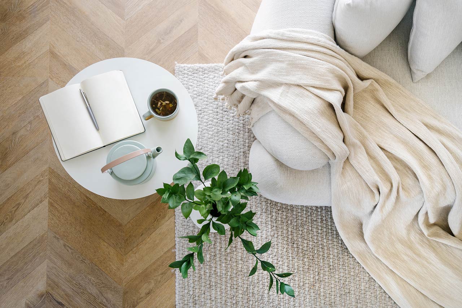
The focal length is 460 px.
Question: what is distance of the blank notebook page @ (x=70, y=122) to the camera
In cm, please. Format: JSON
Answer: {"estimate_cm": 140}

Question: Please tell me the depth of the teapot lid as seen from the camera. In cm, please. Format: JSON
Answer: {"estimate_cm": 136}

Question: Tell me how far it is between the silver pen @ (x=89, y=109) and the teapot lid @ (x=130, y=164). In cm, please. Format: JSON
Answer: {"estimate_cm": 23}

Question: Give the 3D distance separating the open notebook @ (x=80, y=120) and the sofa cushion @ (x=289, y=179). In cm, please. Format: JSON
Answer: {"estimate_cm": 69}

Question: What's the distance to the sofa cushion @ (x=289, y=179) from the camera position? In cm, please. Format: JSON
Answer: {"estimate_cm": 149}

